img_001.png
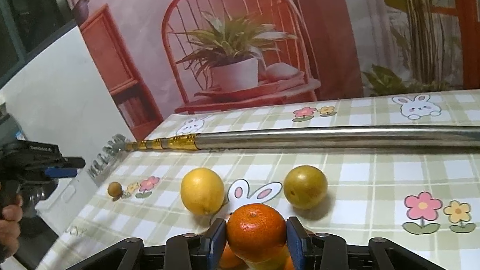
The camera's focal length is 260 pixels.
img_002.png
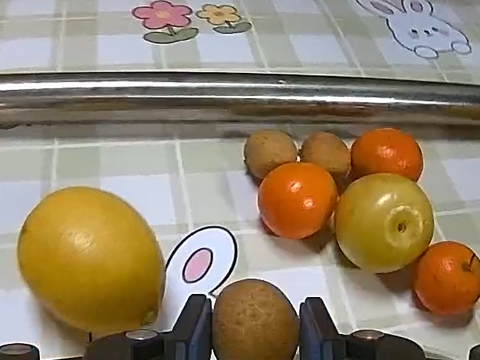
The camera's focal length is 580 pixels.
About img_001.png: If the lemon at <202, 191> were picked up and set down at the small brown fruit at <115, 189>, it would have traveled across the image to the left.
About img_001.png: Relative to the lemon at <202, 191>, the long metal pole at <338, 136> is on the right in the image.
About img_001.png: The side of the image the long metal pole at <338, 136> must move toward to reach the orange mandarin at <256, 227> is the left.
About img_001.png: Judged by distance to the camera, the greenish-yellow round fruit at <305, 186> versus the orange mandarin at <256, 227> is farther.
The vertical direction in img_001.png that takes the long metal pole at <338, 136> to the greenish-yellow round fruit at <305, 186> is down.
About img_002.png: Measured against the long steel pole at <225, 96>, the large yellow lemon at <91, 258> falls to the left in the image.
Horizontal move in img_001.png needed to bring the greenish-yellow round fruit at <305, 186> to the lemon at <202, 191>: left.
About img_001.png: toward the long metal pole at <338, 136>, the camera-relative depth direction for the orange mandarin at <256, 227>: farther
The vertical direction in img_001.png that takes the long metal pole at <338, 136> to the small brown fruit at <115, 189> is down.
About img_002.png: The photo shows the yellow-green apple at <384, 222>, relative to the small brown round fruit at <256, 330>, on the right.
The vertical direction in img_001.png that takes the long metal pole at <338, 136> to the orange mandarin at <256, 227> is down.
